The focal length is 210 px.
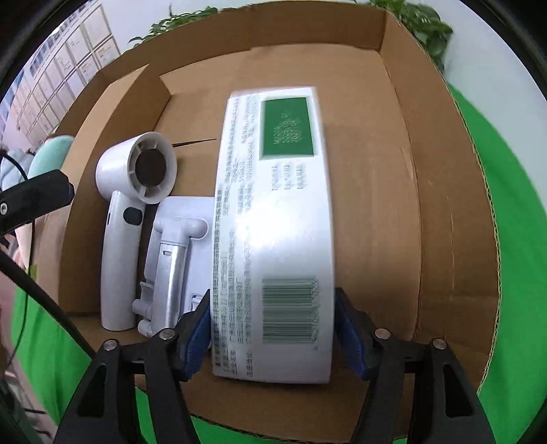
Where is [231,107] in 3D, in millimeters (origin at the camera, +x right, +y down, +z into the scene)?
(-32, -94, 130)

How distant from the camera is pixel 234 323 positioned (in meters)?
0.10

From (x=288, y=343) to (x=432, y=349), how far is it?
74mm

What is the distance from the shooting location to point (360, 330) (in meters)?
0.09

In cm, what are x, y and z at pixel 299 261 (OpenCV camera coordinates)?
(1.3, 1.3, 10.7)

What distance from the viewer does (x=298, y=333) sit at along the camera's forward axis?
4.01 inches

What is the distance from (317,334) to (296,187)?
80 millimetres

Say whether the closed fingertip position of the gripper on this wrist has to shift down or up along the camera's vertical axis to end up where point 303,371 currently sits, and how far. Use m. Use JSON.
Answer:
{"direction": "down", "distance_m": 0.037}

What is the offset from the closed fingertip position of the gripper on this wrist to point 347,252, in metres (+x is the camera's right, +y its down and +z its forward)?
(0.047, -0.026, 0.004)

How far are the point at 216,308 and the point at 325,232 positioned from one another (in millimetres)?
72

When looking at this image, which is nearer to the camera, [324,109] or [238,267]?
[238,267]

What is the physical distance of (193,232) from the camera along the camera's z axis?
5.51 inches

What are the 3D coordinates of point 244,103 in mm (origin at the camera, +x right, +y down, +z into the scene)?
(-22, -96, 128)

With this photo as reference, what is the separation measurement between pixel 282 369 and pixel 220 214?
3.70 inches

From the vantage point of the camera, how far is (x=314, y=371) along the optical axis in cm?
9.6

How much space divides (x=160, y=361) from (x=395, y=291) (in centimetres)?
14.0

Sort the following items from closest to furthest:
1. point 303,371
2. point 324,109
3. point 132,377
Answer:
point 132,377
point 303,371
point 324,109

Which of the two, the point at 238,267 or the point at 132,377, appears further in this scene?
the point at 238,267

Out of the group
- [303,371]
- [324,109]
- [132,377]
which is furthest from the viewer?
[324,109]

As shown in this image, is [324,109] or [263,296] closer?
[263,296]

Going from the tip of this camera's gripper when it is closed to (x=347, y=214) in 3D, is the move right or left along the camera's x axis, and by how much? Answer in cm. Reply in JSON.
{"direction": "right", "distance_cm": 4.9}

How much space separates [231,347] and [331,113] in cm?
19.4

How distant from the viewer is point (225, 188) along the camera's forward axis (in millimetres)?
118

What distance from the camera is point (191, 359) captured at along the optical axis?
0.244 feet

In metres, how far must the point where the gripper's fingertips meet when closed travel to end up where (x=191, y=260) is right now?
0.07

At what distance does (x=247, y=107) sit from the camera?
0.13 m

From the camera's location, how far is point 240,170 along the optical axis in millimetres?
118
